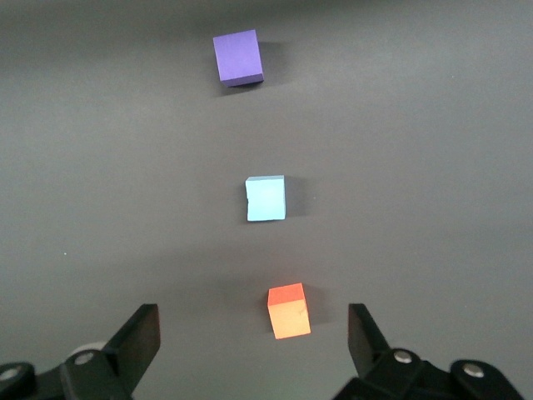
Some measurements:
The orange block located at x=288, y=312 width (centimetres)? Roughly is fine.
Probably around 7 centimetres.
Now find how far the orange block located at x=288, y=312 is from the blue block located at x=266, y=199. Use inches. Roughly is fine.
Estimated: 8 inches.
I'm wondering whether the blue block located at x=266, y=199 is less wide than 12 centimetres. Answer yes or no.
Yes.
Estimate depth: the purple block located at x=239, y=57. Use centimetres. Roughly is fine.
46 centimetres from the camera.
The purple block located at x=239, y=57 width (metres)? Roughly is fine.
It's about 0.06 metres across.
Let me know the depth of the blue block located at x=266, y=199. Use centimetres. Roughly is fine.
It's 50 centimetres away.
